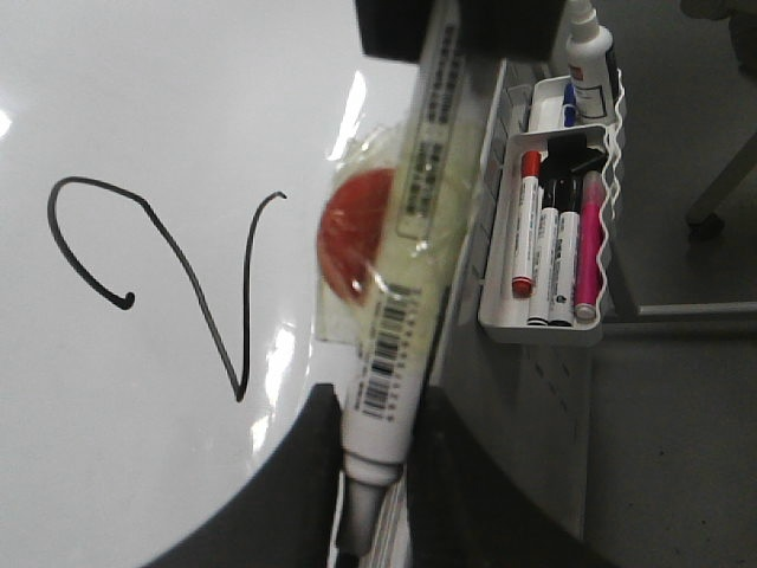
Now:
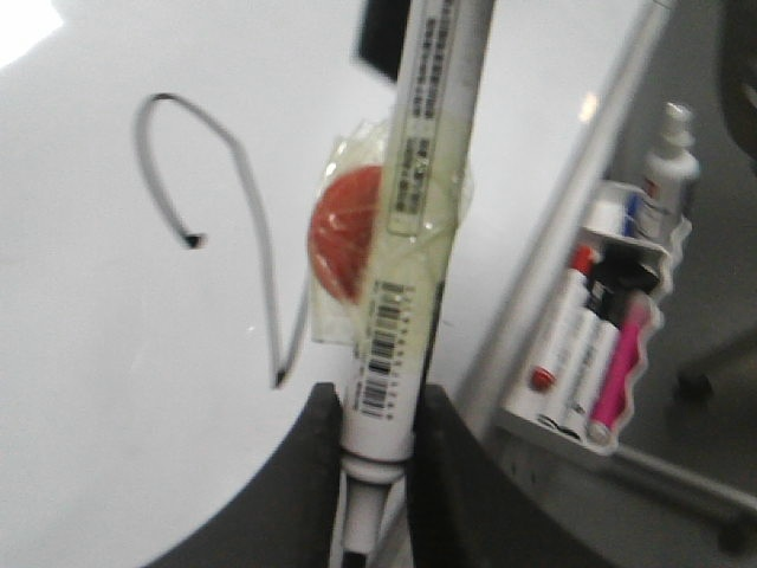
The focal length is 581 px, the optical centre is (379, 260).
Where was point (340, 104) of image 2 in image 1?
[224, 124]
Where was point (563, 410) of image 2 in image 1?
[547, 305]
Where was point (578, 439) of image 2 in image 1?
[568, 325]
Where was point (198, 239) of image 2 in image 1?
[135, 296]
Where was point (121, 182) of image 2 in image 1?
[50, 274]
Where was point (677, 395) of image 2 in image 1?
[693, 241]
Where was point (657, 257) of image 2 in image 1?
[600, 133]
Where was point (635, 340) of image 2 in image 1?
[597, 217]
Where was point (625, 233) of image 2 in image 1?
[569, 123]
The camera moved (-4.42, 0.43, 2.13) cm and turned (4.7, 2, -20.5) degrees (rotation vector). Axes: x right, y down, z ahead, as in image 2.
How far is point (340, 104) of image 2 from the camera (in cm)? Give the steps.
Match in image 1: (224, 124)
Lens distortion: small
With the camera's turn undone = (224, 124) rotated by (-4.7, -2, 20.5) degrees = (254, 123)
Shift in x = 254 − 340 = -86 px
Pixels from centre = 254 − 379 = -125 px
Depth = (focal length × move right − pixels from centre × move ahead) / shift = (581 × (-4.42) − (-125) × 2.13) / (-86) = (-2568.02 − (-266.25)) / (-86) = -2301.77 / (-86) = 26.8 cm
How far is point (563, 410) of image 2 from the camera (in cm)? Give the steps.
Match in image 1: (547, 305)
Lens distortion: small
With the camera's turn undone = (547, 305) rotated by (-4.7, -2, 20.5) degrees = (493, 405)
Shift in x = 493 − 563 = -70 px
Pixels from centre = 493 − 379 = 114 px
Depth = (focal length × move right − pixels from centre × move ahead) / shift = (581 × (-4.42) − 114 × 2.13) / (-70) = (-2568.02 − 242.82) / (-70) = -2810.84 / (-70) = 40.2 cm
